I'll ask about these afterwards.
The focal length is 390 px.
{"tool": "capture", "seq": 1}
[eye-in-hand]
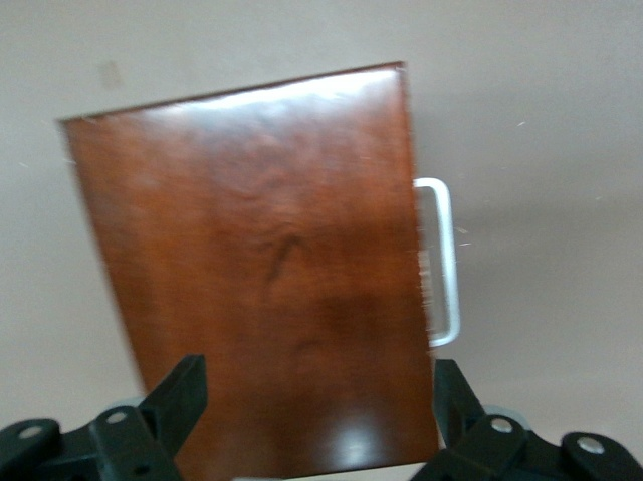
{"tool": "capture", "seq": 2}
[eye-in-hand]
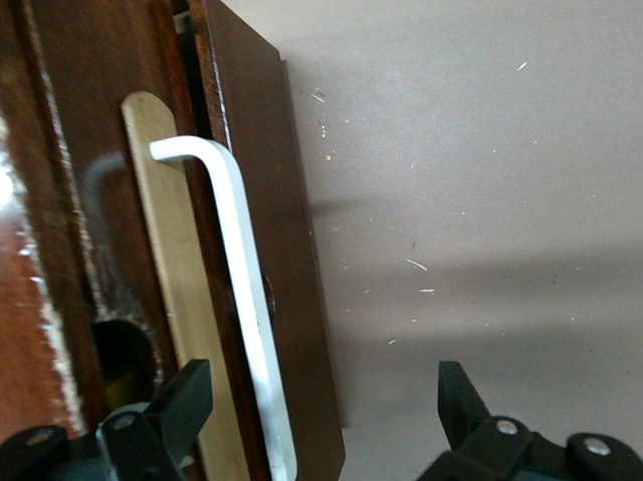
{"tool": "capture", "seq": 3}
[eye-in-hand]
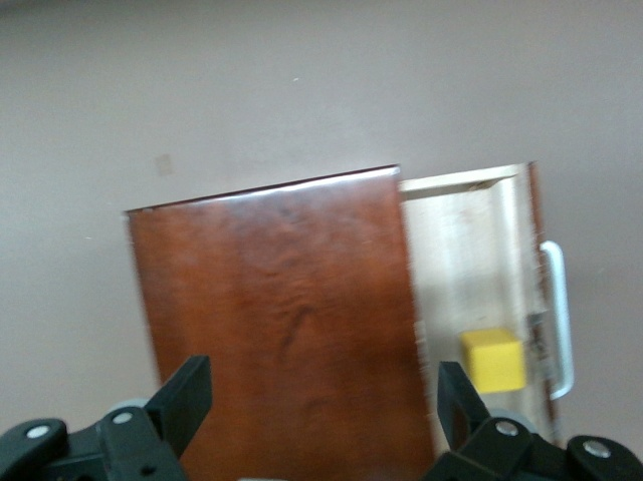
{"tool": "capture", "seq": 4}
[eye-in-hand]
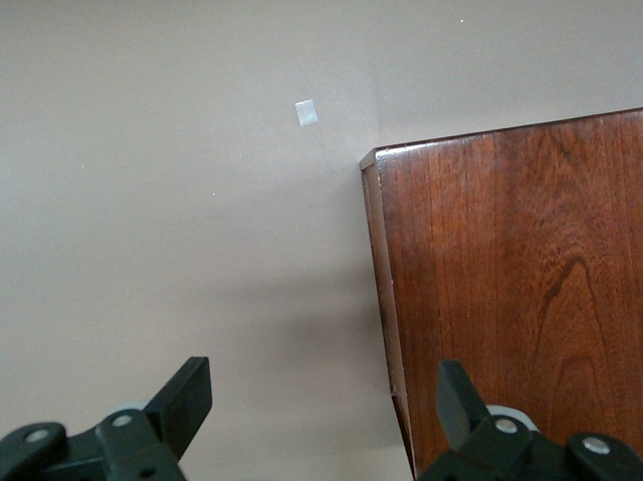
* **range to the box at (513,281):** 32.6 cm.
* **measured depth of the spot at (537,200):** 31.6 cm.
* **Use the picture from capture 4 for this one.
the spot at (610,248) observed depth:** 32.2 cm.
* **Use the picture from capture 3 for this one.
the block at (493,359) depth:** 38.2 cm.
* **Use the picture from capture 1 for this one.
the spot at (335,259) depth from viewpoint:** 30.6 cm.
